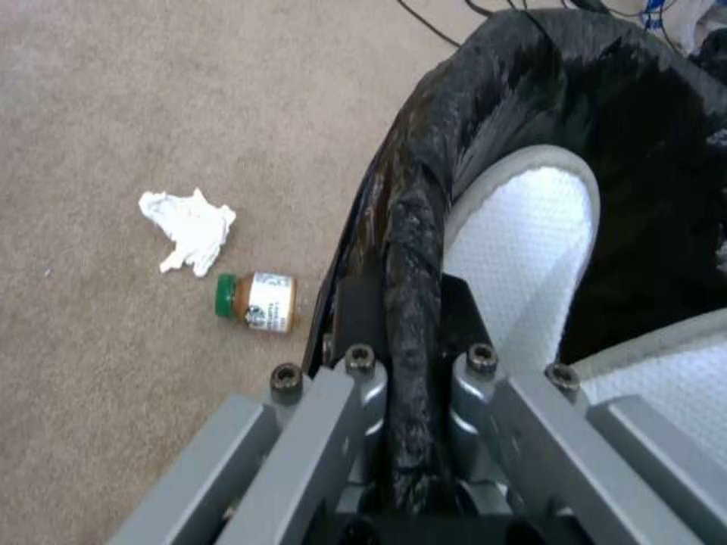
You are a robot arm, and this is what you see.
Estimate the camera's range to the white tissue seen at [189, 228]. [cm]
47.7 cm
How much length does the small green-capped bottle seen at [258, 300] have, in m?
0.091 m
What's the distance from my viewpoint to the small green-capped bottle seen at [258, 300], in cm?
43.0 cm
